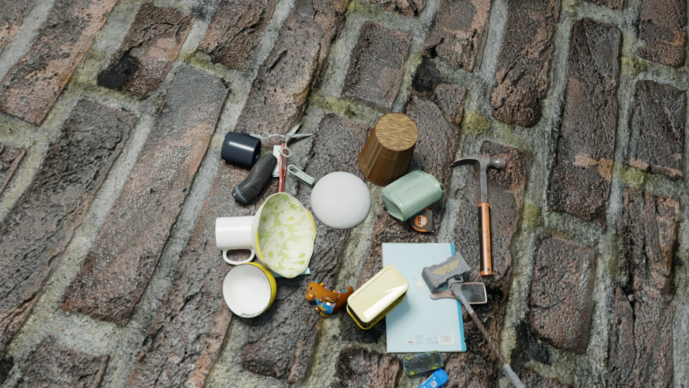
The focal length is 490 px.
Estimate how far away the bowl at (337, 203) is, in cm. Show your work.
Edges: (310, 200), (371, 200)
Actual size ~ 14.7 cm
Apparent size = 371 - 310 = 61 px
Depth = focal length * actual size / apparent size = 490 * 14.7 / 61 = 118.1 cm
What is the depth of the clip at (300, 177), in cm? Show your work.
Edges: (287, 167), (314, 183)
Actual size ~ 7.9 cm
Apparent size = sqrt((314 - 287)**2 + (183 - 167)**2) = 31 px
Depth = focal length * actual size / apparent size = 490 * 7.9 / 31 = 124.9 cm
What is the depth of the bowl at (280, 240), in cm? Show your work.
Edges: (284, 192), (284, 277)
Actual size ~ 19.0 cm
Apparent size = 277 - 192 = 85 px
Depth = focal length * actual size / apparent size = 490 * 19.0 / 85 = 109.5 cm
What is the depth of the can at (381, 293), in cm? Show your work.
Edges: (352, 318), (402, 275)
Actual size ~ 14.4 cm
Apparent size = sqrt((402 - 352)**2 + (318 - 275)**2) = 66 px
Depth = focal length * actual size / apparent size = 490 * 14.4 / 66 = 106.9 cm
